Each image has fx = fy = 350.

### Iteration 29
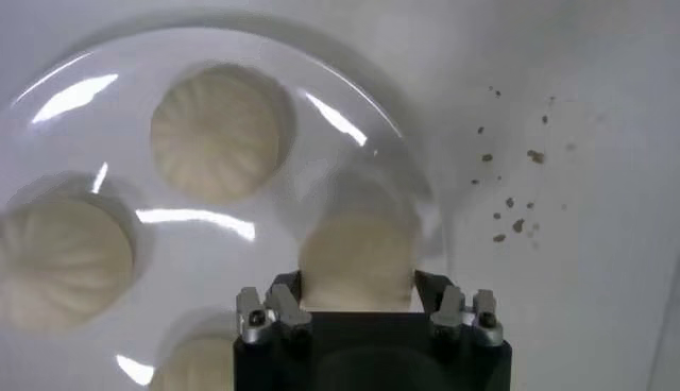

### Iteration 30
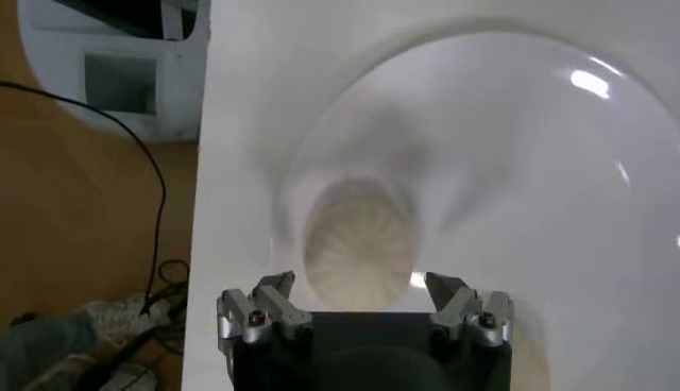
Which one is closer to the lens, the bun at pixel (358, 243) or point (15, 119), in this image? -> the bun at pixel (358, 243)
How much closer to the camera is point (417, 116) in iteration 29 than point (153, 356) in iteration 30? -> 0.779 m
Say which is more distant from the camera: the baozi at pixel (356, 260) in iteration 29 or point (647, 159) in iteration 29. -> point (647, 159) in iteration 29
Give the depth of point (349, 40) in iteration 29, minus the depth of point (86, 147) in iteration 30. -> -0.771 m
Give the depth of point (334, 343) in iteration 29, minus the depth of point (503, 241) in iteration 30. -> -0.124 m
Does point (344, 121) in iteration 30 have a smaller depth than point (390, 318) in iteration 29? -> nope
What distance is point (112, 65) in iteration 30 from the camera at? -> 0.782 m
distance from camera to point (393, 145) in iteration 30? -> 0.262 m
